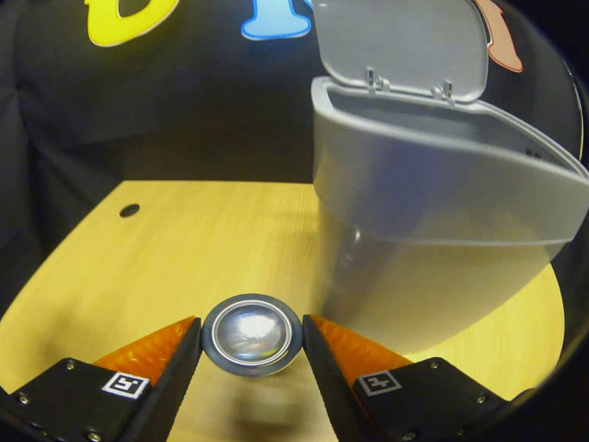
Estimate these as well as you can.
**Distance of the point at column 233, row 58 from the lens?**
About 33.0 cm.

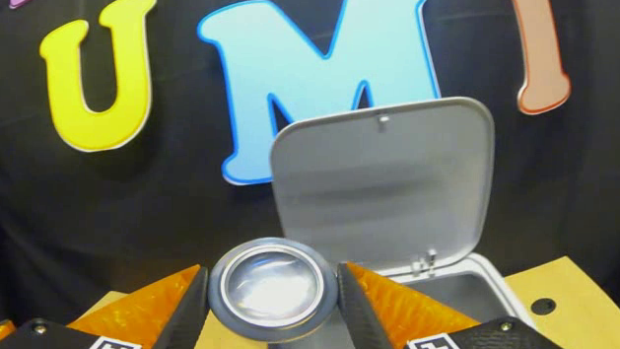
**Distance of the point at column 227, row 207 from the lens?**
About 50.4 cm.

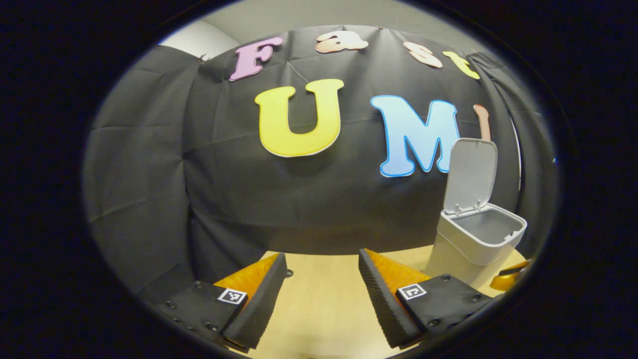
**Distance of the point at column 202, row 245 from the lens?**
About 72.3 cm.

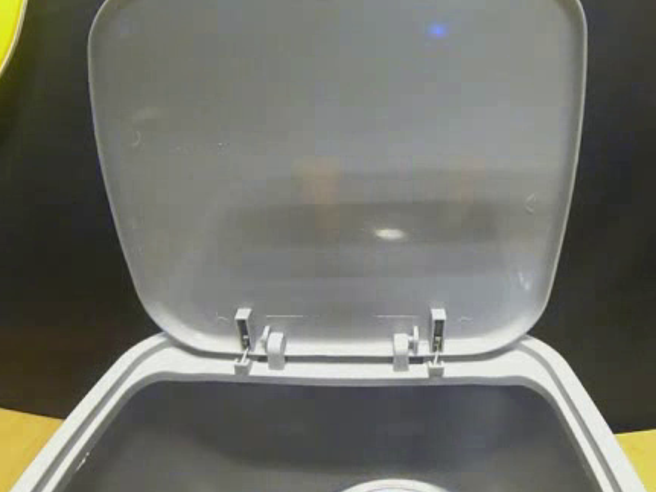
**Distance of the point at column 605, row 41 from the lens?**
About 31.5 cm.

